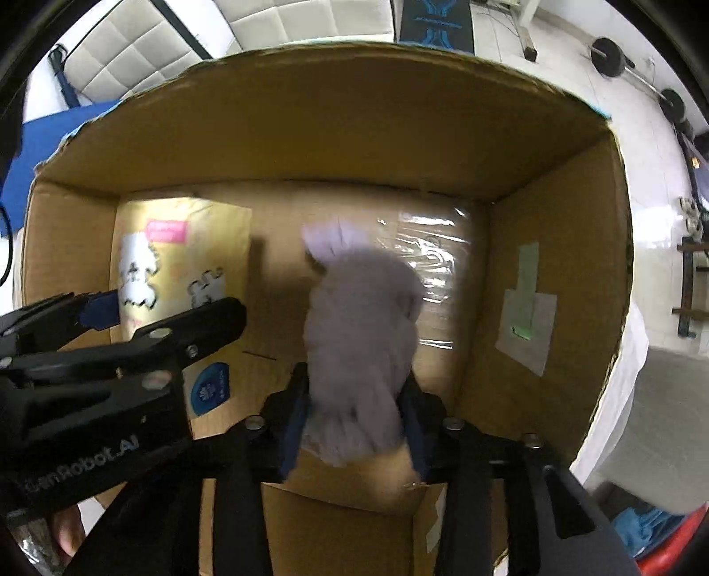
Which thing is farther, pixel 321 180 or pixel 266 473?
pixel 321 180

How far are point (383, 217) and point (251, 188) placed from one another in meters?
0.086

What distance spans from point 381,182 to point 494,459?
0.141 metres

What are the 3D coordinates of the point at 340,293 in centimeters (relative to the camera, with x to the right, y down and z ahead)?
(-0.5, -0.3, 11.3)

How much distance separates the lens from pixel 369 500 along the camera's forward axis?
0.565 ft

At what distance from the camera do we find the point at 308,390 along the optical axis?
0.108 meters

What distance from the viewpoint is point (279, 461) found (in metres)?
0.066

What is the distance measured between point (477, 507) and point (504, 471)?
0.028 meters

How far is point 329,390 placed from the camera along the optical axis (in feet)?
0.346

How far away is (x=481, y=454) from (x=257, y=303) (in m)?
0.146

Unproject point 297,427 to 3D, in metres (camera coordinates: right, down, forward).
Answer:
(-0.020, 0.046, 0.090)

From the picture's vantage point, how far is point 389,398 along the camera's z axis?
0.341ft

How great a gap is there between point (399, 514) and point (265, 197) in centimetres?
25.8

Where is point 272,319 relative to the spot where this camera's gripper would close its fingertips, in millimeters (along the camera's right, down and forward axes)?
(-51, -25, 35)

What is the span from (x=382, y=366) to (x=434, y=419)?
0.031 meters

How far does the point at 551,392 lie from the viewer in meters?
0.069

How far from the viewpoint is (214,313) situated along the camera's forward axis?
0.353 feet

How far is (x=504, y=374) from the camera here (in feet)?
0.343

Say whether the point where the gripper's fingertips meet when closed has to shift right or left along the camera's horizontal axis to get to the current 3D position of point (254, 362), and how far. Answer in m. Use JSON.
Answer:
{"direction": "left", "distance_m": 0.066}

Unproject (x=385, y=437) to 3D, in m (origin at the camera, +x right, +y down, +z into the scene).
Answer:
(0.013, 0.056, 0.101)

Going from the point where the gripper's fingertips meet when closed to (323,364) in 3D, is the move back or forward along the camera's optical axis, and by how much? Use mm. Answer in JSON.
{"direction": "back", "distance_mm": 22}

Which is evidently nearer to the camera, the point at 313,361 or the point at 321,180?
the point at 313,361

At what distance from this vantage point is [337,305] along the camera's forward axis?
0.112 metres

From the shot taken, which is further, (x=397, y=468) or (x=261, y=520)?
(x=397, y=468)

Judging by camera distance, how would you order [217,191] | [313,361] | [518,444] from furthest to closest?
[217,191] > [313,361] > [518,444]

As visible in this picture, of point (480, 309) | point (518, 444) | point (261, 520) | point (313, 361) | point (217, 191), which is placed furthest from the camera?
point (217, 191)

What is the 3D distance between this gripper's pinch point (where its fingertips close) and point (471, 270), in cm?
8.3
